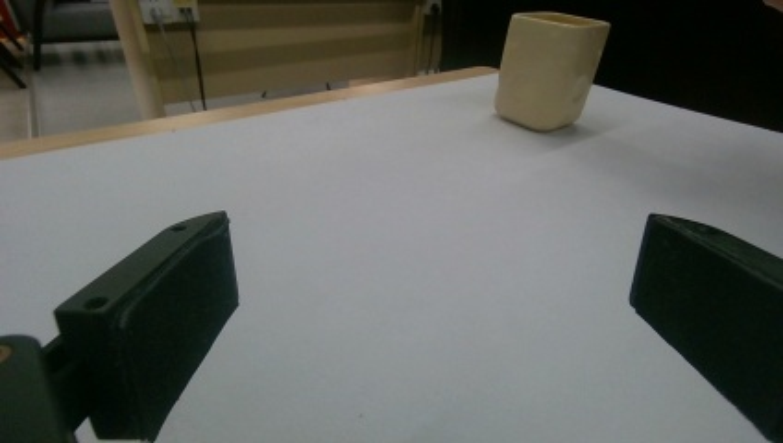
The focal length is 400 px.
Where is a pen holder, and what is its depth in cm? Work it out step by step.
Location: (553, 50)
Opposite edges: (503, 62), (592, 80)
Apparent size = √((592 − 503)² + (80 − 62)²) = 91 px
Actual size ≈ 9.6 cm
Depth = focal length × actual size ÷ apparent size = 400 × 9.6 ÷ 91 = 42.2 cm
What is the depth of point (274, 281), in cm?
22.9
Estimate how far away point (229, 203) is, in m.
0.290
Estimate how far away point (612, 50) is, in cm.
97.8
